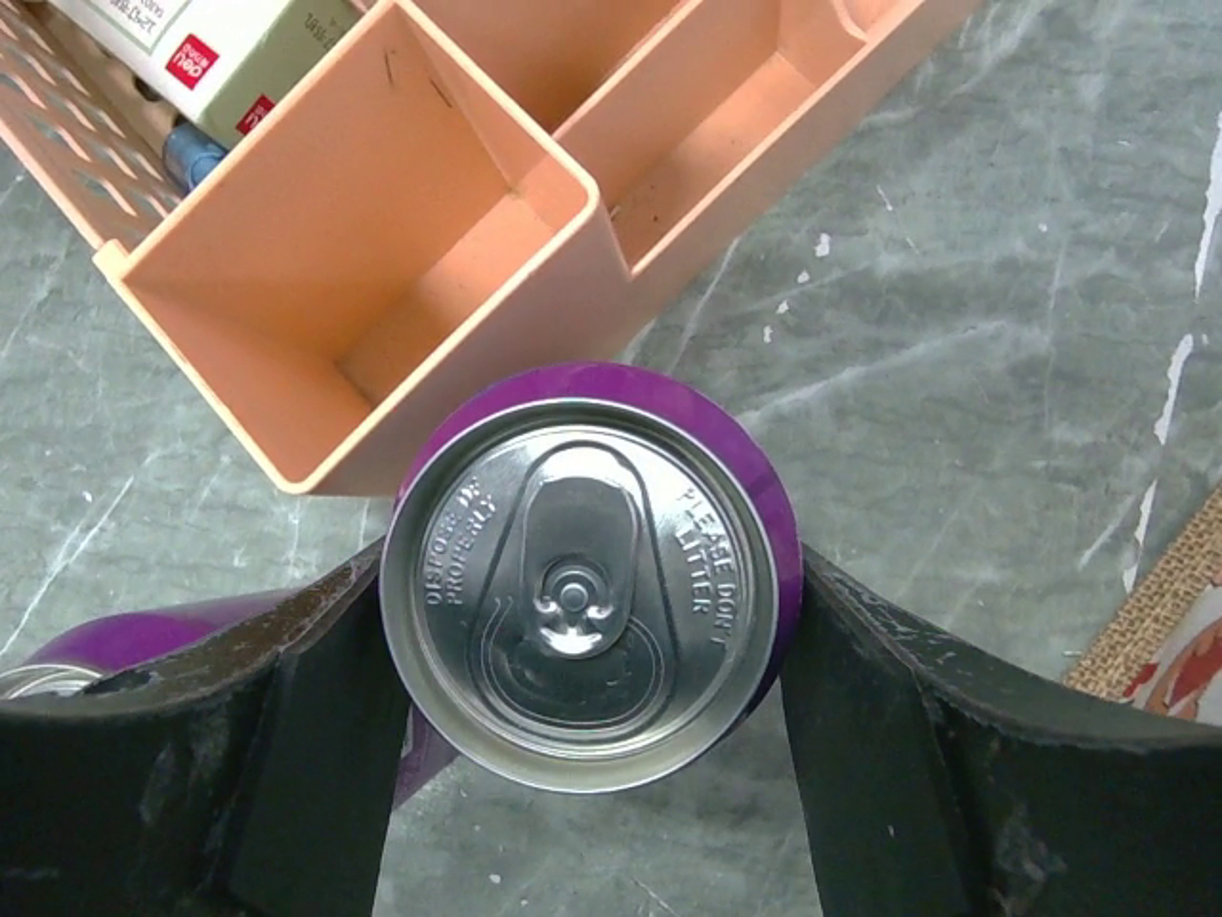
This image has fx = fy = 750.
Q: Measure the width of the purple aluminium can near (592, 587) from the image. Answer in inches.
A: Maybe 2.4 in.
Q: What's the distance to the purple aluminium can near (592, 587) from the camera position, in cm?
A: Maybe 10.2 cm.
